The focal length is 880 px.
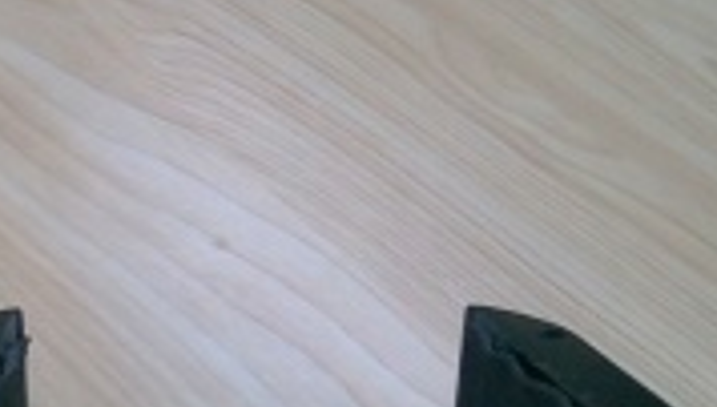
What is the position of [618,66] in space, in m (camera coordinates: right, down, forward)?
(0.086, -0.045, 0.333)

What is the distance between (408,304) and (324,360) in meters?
0.031

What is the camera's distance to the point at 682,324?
0.267m

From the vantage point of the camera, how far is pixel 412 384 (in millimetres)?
239

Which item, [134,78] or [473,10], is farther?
[473,10]

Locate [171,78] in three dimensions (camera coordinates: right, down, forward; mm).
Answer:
(-64, -43, 299)

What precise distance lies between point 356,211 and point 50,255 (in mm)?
93

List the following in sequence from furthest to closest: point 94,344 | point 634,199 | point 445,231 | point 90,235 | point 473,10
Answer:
1. point 473,10
2. point 634,199
3. point 445,231
4. point 90,235
5. point 94,344

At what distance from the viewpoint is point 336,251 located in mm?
263

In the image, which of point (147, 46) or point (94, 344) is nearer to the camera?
point (94, 344)

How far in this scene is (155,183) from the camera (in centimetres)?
26.9

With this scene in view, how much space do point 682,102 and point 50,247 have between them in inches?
8.44

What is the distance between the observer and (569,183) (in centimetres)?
29.5

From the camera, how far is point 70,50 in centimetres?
30.0

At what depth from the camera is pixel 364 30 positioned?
32.8cm

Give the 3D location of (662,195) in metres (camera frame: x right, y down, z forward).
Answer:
(0.091, -0.001, 0.298)

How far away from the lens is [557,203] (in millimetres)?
289

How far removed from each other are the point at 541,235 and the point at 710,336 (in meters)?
0.053

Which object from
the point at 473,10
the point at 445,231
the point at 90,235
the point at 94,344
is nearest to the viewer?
the point at 94,344

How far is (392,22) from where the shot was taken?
1.089 ft

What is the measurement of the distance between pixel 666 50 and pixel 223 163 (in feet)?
0.541

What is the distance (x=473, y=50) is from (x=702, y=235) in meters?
0.097
